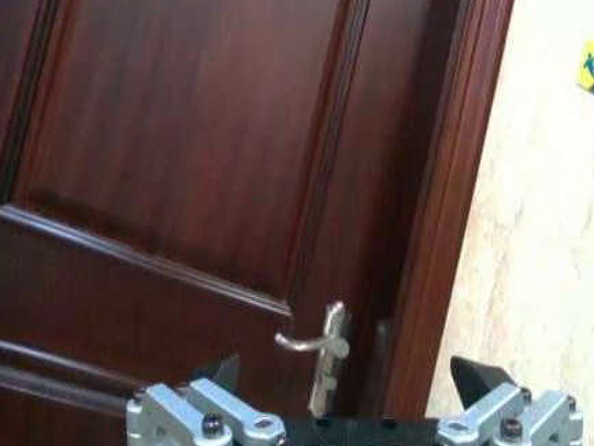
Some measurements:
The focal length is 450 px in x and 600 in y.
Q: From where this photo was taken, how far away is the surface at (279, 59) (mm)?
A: 697 mm, roughly.
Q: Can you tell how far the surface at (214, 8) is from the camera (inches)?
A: Its depth is about 26.6 in.
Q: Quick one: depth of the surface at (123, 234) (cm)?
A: 65.6 cm from the camera.
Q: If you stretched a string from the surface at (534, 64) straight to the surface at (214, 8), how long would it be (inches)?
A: About 19.7 in.
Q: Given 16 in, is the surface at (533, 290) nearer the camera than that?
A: no
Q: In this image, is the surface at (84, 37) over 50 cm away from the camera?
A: yes
